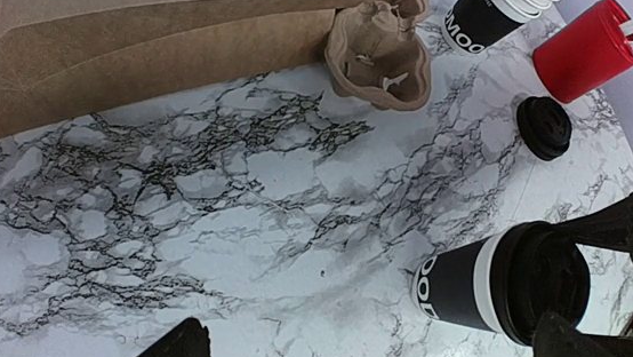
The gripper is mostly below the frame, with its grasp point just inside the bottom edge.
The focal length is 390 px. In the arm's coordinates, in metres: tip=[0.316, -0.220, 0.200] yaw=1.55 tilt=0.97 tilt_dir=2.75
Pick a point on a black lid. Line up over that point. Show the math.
Black lid: at (544, 123)
Going straight down, the gripper lands at: (246, 319)
Gap right in the picture ≈ 0.341 m
Gap up in the picture ≈ 0.225 m
Picture right, in the arm's axes = (cos(yaw), sin(yaw)) = (cos(1.55), sin(1.55)) = (0.021, 1.000)
Picture up, in the arm's axes = (-sin(yaw), cos(yaw)) = (-1.000, 0.021)
Move = gap right × picture right + gap up × picture up = 0.341 × (0.021, 1.000) + 0.225 × (-1.000, 0.021) = (-0.218, 0.346) m
New position = tip + move = (0.316, -0.220) + (-0.218, 0.346) = (0.098, 0.126) m
Distance to move = √((-0.218)² + 0.346²) = 0.409 m
Lined up before moving (within 0.02 m)? 0.409 ≥ 0.02, so no
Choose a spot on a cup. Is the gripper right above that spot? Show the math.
Cup: at (495, 283)
Going straight down, the gripper lands at: (246, 319)
Gap right in the picture ≈ 0.129 m
Gap up in the picture ≈ 0.022 m
Picture right, in the arm's axes = (cos(yaw), sin(yaw)) = (cos(1.55), sin(1.55)) = (0.021, 1.000)
Picture up, in the arm's axes = (-sin(yaw), cos(yaw)) = (-1.000, 0.021)
Move = gap right × picture right + gap up × picture up = 0.129 × (0.021, 1.000) + 0.022 × (-1.000, 0.021) = (-0.019, 0.129) m
New position = tip + move = (0.316, -0.220) + (-0.019, 0.129) = (0.297, -0.091) m
Distance to move = √((-0.019)² + 0.129²) = 0.130 m
Lined up (within 0.02 m)? 0.130 ≥ 0.02, so no
